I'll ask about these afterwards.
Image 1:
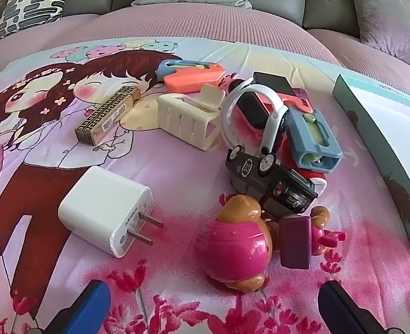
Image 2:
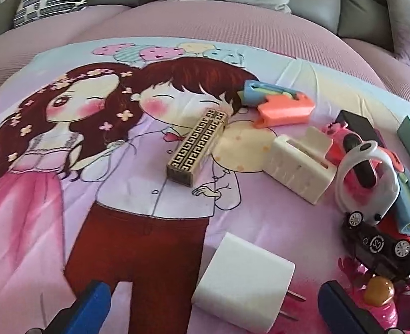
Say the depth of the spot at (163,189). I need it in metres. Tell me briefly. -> Roughly 0.169 metres.
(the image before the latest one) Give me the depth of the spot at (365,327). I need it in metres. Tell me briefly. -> Roughly 0.058 metres from the viewpoint.
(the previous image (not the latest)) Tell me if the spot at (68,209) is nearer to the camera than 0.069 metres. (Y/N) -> N
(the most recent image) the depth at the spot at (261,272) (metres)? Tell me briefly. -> Close to 0.110 metres.
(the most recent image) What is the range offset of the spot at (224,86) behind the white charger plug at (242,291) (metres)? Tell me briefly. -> 0.160 metres.
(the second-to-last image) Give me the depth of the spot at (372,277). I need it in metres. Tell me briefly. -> Depth: 0.119 metres.
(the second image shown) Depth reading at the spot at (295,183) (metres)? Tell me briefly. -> It's about 0.170 metres away.
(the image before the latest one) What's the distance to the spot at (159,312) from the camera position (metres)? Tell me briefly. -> Somewhere near 0.104 metres.
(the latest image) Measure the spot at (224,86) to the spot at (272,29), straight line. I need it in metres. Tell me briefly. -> roughly 0.354 metres
